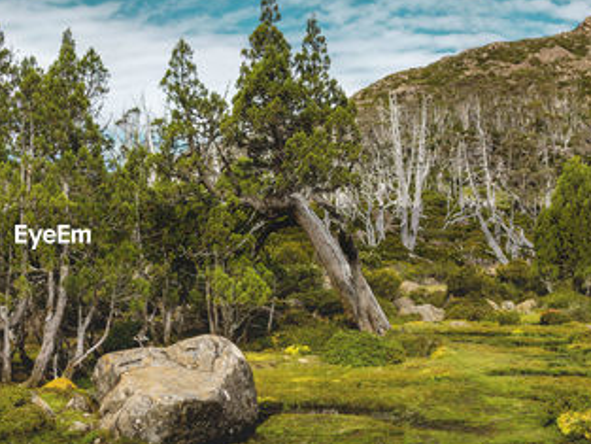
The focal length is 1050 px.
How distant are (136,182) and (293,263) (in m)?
19.9

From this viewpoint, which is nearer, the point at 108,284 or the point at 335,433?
the point at 335,433

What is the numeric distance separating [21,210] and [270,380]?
30.9 feet

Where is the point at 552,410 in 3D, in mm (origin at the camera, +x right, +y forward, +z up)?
(6498, 26077, -4768)

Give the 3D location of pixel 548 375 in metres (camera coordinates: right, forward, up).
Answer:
(8.33, 33.96, -5.03)

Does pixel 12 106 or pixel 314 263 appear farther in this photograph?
pixel 314 263

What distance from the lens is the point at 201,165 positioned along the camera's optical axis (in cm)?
4300

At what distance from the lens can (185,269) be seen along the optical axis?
4094cm

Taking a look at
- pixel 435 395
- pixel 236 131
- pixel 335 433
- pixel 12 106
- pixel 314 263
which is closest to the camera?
pixel 335 433

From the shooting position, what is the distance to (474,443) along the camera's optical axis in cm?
2260

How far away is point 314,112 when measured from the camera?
45690 millimetres

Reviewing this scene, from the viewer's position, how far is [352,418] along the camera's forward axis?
2581 cm

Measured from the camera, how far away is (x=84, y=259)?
33.7 meters

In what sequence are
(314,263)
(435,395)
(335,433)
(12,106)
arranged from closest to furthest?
(335,433) < (435,395) < (12,106) < (314,263)

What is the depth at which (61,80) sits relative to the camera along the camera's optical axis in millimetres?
35255

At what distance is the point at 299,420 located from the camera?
25.7 m

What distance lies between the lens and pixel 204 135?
44804 mm

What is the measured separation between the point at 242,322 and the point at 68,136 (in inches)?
450

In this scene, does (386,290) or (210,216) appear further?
(386,290)

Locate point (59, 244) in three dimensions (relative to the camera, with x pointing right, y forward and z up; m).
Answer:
(-7.35, 33.38, -0.72)

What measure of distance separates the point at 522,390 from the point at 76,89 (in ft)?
57.7

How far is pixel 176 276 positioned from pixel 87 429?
16819 mm

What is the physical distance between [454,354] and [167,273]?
11.1 metres
